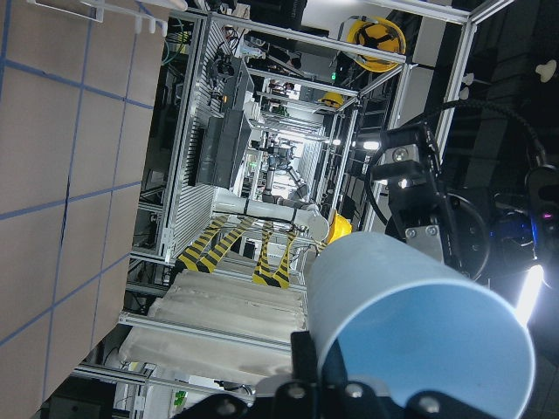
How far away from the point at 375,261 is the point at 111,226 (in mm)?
1115

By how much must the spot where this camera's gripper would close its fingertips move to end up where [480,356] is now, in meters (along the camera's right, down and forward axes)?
(0.069, 0.002, 0.005)

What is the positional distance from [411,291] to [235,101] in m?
2.31

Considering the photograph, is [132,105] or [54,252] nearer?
[54,252]

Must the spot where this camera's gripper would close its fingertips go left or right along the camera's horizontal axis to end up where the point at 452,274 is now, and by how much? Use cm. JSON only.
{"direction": "right", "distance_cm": 4.6}

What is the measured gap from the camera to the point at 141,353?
2359mm

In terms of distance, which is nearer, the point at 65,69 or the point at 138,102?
the point at 65,69

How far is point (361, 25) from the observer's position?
6.057 ft

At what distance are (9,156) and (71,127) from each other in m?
0.19

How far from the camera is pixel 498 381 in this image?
0.16m

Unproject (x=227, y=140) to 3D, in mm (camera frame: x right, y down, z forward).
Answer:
(-274, -359, 2044)

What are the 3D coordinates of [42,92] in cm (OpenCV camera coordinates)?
(-41.1, -20.5, 69.3)

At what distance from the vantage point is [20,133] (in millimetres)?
661

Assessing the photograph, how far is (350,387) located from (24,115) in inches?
28.81

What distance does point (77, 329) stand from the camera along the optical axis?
41.57 inches

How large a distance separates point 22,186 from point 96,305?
0.57 m

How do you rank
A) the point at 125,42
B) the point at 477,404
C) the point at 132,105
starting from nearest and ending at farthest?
the point at 477,404 < the point at 125,42 < the point at 132,105

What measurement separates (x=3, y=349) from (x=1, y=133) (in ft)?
1.32

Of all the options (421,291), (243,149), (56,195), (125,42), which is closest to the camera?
(421,291)

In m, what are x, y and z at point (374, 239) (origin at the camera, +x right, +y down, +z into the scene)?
(0.043, 0.013, 0.188)

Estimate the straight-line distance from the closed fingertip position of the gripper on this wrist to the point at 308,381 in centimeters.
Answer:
3.9

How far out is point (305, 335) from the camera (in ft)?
0.50

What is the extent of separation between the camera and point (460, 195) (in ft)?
1.02

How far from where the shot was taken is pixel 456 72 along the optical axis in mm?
1264

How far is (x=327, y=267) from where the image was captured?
180mm

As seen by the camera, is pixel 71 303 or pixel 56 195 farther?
pixel 71 303

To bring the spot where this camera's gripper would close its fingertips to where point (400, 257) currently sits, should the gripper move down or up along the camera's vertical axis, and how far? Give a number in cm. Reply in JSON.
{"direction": "up", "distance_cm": 4.0}
